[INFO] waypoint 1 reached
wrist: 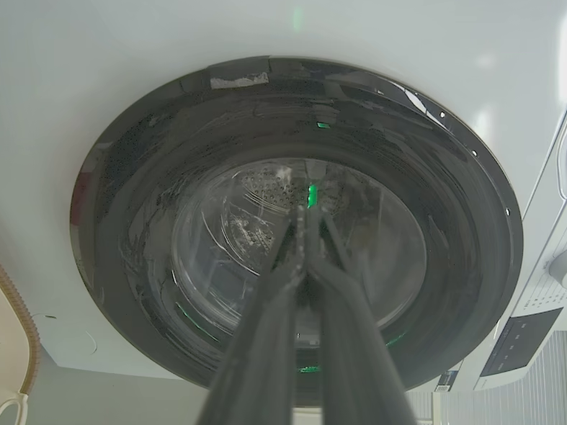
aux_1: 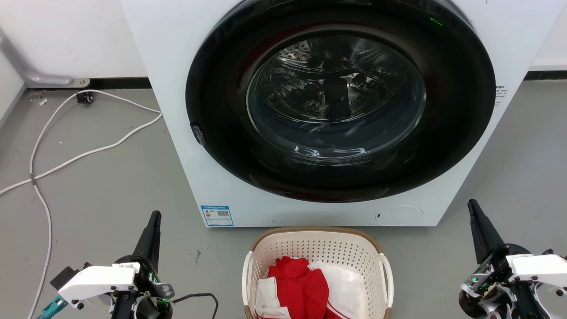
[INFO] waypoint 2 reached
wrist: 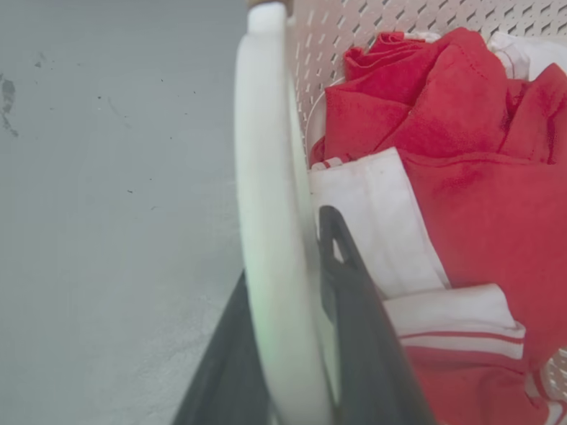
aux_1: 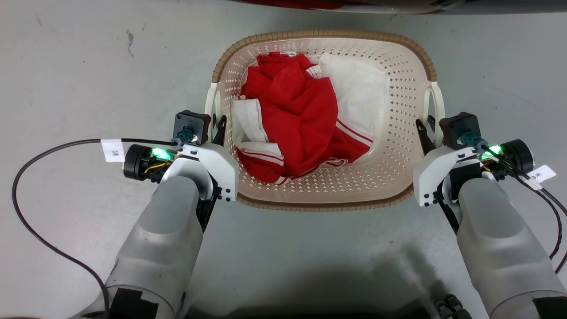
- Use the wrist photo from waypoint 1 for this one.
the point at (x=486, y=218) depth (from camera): 0.33 metres
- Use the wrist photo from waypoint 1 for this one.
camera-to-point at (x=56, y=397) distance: 0.68 metres
